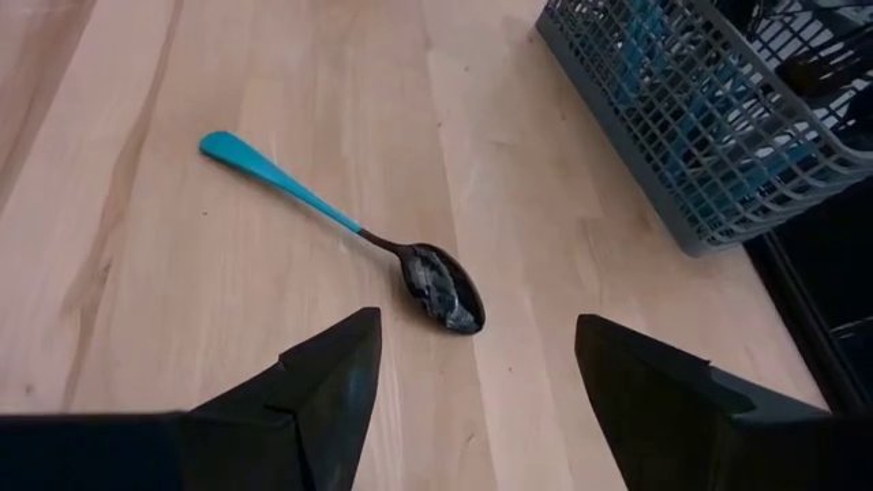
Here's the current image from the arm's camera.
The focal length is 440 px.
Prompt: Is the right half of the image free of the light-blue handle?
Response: yes

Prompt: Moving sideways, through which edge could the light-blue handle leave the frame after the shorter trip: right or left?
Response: left

